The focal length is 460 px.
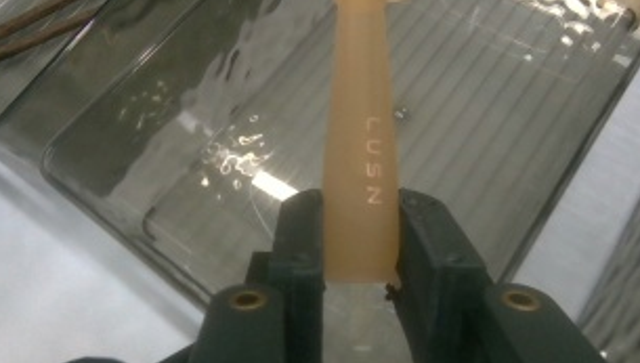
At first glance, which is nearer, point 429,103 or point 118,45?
point 118,45

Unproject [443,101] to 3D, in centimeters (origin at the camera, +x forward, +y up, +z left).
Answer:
(24.2, 4.2, -6.5)

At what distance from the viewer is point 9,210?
0.789 feet

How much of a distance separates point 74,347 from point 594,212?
0.25 meters

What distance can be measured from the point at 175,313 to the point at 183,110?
0.313 ft

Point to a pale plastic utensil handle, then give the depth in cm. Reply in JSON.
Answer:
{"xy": [357, 141], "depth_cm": 8.4}

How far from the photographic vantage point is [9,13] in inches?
11.57

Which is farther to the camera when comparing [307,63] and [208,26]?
[307,63]

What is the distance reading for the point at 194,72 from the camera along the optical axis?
0.673 ft

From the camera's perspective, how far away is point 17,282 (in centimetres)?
22.4

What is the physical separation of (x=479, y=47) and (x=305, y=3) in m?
0.10

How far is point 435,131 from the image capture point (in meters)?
0.24

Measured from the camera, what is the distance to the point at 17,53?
278mm

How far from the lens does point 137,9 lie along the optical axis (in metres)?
0.20

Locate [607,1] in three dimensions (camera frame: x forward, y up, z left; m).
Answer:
(0.255, 0.100, -0.160)

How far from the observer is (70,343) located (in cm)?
21.0

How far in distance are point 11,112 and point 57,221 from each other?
8.1 cm

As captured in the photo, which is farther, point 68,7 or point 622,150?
point 68,7
